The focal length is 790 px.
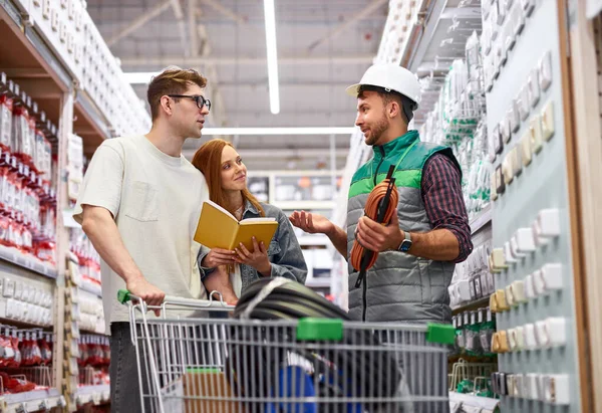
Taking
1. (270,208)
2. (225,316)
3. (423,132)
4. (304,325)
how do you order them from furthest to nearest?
(423,132) > (270,208) > (225,316) > (304,325)

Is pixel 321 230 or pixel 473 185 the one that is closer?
pixel 321 230

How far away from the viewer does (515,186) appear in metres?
2.64

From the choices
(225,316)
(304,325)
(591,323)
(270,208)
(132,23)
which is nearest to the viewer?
(304,325)

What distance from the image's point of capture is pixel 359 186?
109 inches

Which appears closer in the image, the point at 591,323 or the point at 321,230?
the point at 591,323

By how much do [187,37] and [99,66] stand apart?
9.12 m

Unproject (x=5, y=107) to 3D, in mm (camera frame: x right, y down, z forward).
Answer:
(-1588, -534, 4258)

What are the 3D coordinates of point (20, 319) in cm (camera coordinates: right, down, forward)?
(-145, 58, 409)

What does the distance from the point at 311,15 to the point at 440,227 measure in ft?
40.0

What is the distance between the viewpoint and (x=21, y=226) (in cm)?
439

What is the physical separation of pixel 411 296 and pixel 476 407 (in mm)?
1043

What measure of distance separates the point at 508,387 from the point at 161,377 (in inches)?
46.2

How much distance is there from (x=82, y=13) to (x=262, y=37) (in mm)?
9990

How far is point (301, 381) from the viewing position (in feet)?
5.29

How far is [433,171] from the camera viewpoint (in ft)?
8.23

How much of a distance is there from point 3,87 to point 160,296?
2861mm

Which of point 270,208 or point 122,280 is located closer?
point 122,280

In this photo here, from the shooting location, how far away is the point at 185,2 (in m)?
13.4

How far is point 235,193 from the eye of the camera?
356 cm

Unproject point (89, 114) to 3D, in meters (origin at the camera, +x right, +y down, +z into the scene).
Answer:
(-1.49, -0.65, 5.61)

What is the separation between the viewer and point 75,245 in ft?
18.6

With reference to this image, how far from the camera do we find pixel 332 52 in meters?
15.6
